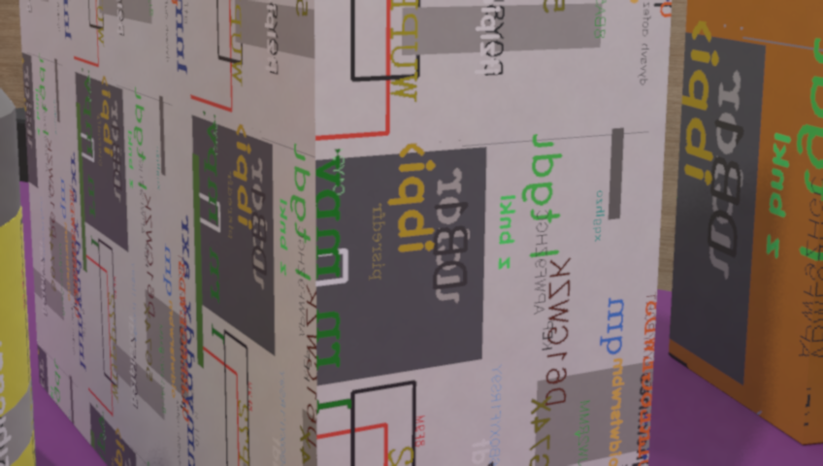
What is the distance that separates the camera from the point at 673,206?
2.541m

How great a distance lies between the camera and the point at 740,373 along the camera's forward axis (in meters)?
0.331

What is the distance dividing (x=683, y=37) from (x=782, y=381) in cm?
223.1

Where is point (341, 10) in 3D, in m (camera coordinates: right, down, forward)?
(-0.009, -0.029, 0.177)

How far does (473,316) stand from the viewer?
196mm

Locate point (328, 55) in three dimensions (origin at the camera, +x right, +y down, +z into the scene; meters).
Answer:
(-0.011, -0.023, 0.177)

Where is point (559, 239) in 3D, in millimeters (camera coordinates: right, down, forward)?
(22, 1, 201)

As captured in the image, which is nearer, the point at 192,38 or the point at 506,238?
the point at 506,238

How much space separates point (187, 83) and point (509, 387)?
7.2 centimetres

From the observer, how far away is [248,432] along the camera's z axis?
0.212m

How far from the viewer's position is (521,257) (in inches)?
7.80

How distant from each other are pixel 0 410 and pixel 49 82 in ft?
0.493

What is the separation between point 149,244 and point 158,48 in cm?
3.7

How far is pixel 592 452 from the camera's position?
0.695 ft

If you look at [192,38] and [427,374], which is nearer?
[427,374]

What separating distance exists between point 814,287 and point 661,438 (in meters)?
0.048

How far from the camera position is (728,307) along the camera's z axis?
335 mm

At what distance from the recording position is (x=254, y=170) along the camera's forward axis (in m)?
0.199

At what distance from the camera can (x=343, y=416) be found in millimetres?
189
